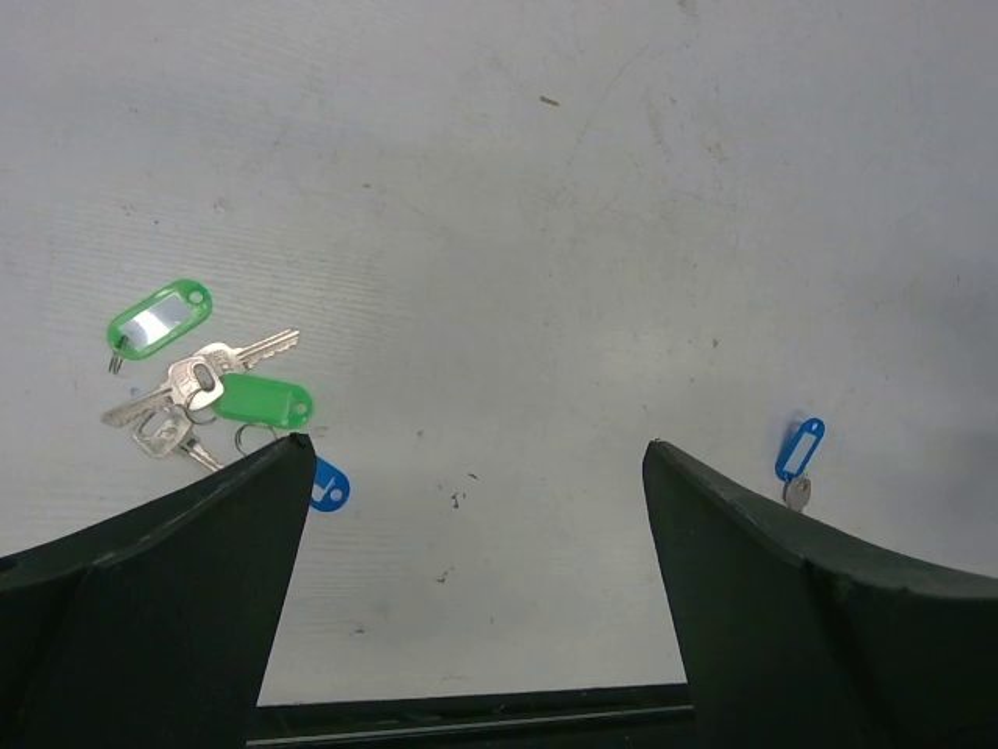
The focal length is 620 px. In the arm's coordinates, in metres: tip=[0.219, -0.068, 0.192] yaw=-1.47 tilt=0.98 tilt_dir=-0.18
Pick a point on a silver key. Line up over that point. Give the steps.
Silver key: pixel (226, 359)
Spot straight below the gripper: (357, 424)
Gap right in the picture ≈ -0.064 m
Gap up in the picture ≈ 0.032 m
Picture right, in the arm's axes = (cos(yaw), sin(yaw)) = (cos(-1.47), sin(-1.47)) = (0.101, -0.995)
Picture up, in the arm's axes = (-sin(yaw), cos(yaw)) = (0.995, 0.101)
Move = gap right * picture right + gap up * picture up = -0.064 * (0.101, -0.995) + 0.032 * (0.995, 0.101) = (0.025, 0.067) m
Goal = tip + move = (0.219, -0.068) + (0.025, 0.067) = (0.244, -0.001) m
Length of the move = sqrt(0.025^2 + 0.067^2) = 0.072 m
Lined up already (within 0.02 m)? 0.072 >= 0.02, so no
